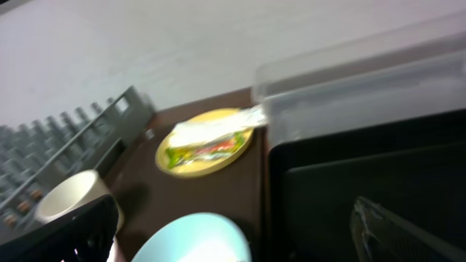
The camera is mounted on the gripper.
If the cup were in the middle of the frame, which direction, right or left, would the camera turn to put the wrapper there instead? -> right
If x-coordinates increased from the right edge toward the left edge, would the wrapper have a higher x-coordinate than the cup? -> no
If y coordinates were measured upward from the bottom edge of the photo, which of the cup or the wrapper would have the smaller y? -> the cup
